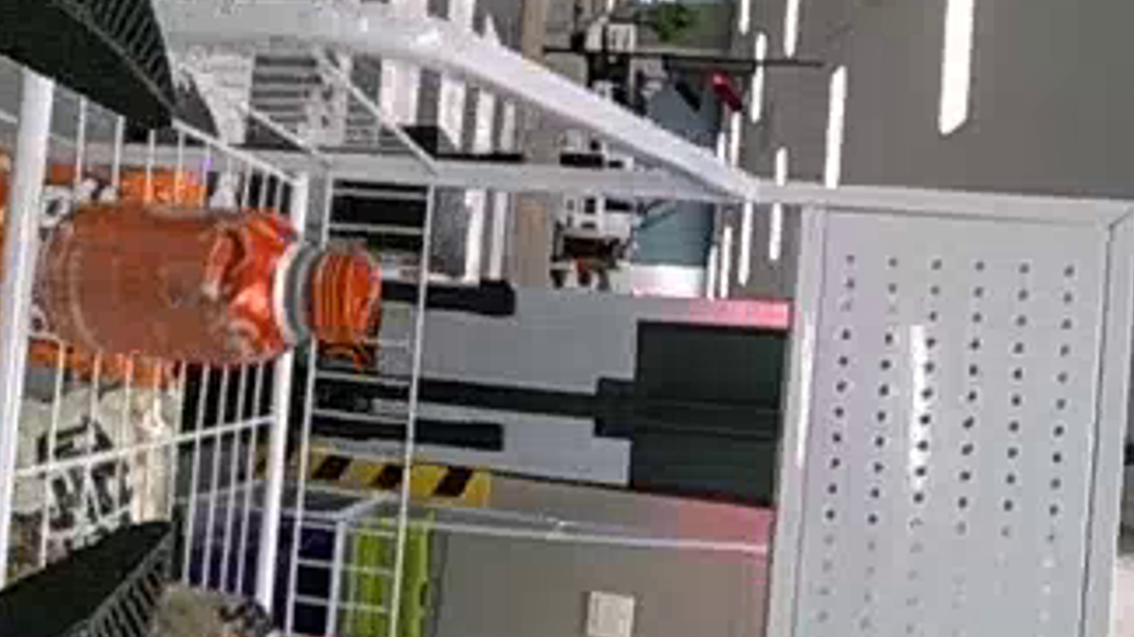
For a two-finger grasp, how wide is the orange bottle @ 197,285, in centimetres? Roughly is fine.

A gripper closing on the orange bottle @ 197,285 needs an opening of about 6 cm.

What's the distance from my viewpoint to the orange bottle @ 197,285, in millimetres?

The orange bottle @ 197,285 has a depth from the camera of 289 mm.

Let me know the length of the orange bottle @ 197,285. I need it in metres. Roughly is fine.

The maximum extent of the orange bottle @ 197,285 is roughly 0.13 m.

